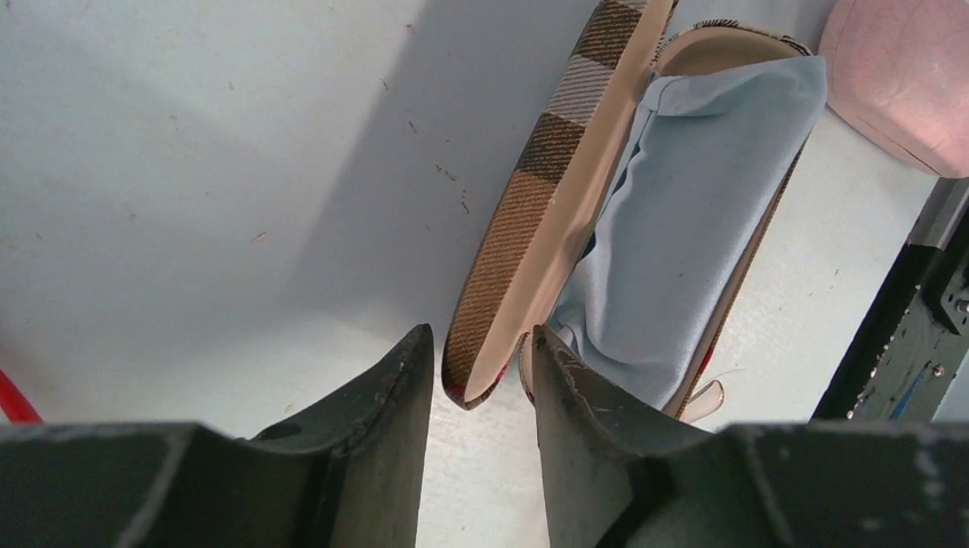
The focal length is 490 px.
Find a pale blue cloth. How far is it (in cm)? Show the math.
Location: (725, 122)
Endpoints: (617, 170), (750, 238)
Span in the image = √((750 − 617)² + (238 − 170)²) = 149 px
True span ≈ 5.1 cm
Depth = focal length × true span / span in the image = 490 × 5.1 / 149 = 16.8 cm
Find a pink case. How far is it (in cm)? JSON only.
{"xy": [893, 40], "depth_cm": 20.7}
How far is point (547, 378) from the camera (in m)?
0.105
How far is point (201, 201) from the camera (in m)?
0.131
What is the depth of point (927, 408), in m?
0.380
